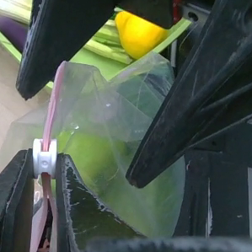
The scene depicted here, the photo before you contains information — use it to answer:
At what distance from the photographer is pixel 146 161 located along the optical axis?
0.15m

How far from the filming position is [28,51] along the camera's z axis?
0.17 m

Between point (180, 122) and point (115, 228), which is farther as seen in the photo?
point (180, 122)

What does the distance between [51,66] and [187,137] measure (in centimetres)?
7.8

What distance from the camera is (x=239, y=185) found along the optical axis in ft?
1.68

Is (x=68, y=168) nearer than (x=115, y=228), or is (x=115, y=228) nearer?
(x=115, y=228)

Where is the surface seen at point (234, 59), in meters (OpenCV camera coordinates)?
(0.035, -0.022, 0.128)

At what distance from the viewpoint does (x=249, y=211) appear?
50.0 cm

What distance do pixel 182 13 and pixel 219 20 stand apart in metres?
0.07

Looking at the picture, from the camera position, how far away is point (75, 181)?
0.358ft

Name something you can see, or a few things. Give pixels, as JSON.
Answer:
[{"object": "zipper", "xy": [56, 94]}]

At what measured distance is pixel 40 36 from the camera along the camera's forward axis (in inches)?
6.63

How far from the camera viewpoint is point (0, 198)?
9.0 cm

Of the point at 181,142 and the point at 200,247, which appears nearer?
the point at 200,247

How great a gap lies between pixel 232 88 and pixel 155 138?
0.04 metres

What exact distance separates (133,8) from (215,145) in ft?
1.18

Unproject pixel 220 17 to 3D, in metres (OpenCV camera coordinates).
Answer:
(0.031, -0.036, 0.125)

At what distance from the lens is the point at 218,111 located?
157mm
